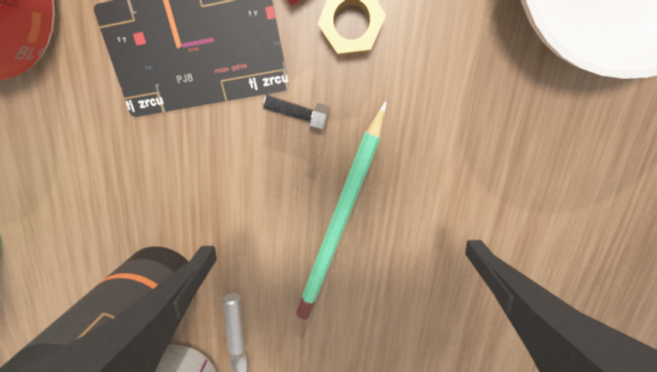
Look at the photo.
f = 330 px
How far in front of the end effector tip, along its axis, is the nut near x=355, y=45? Measured along the approach axis, the fingertips are short of the nut near x=355, y=45 by 3.9 cm.
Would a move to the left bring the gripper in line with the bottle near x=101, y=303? Yes
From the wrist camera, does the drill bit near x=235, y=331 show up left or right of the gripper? Relative to the gripper, the drill bit near x=235, y=331 is on the left.
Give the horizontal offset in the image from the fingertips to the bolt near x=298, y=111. The side-to-side move that centers the gripper on the bolt near x=298, y=111 is 2.0 cm left.
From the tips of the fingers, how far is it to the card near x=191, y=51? Straight-line range from the fingertips to the card near x=191, y=51: 12.0 cm.
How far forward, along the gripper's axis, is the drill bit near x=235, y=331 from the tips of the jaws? Along where the gripper points, the separation between its tips and the drill bit near x=235, y=331 is 4.1 cm.
